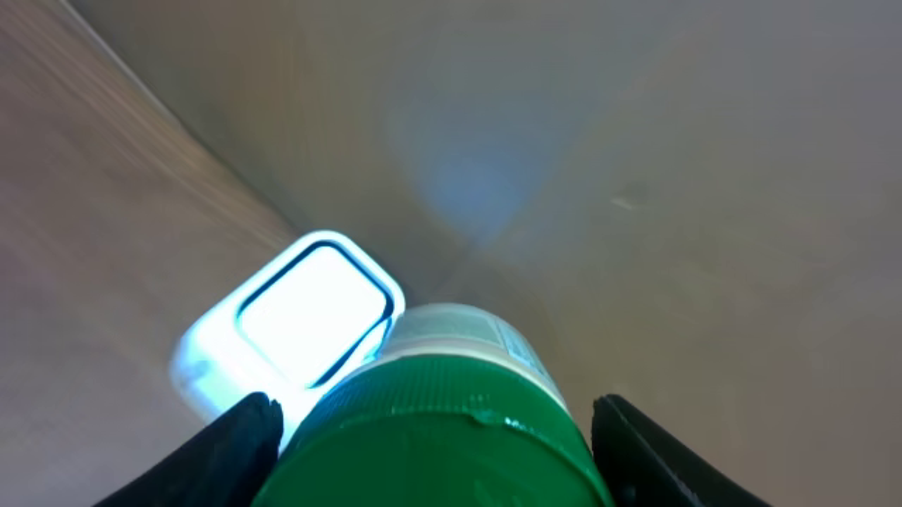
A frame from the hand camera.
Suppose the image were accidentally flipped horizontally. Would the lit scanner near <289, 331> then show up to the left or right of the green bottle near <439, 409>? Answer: right
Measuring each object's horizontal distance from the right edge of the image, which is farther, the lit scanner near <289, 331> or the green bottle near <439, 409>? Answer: the lit scanner
